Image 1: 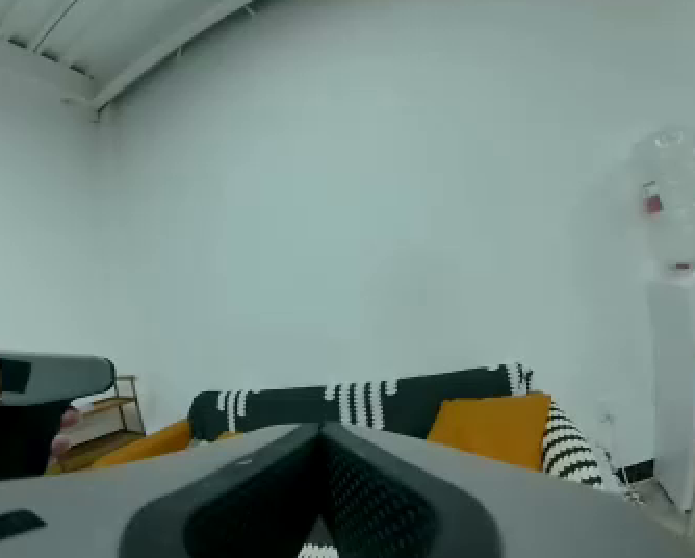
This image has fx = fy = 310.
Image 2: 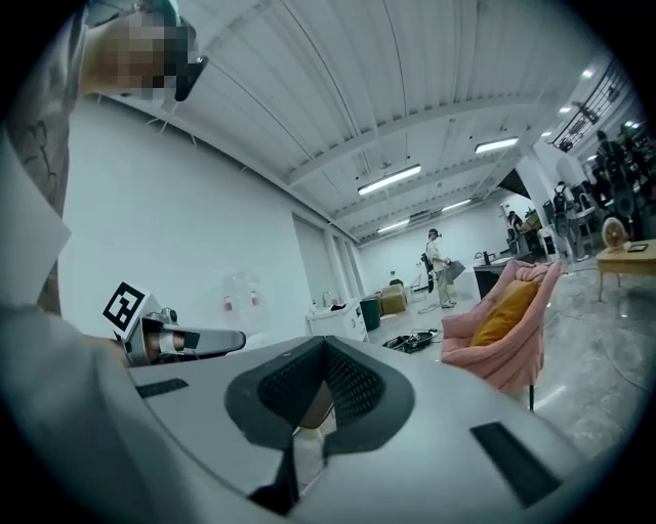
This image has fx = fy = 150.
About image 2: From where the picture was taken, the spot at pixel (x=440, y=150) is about 231 cm away.
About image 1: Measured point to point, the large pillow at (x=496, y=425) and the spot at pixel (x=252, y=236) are 127 cm apart.
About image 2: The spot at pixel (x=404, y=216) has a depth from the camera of 475 cm.
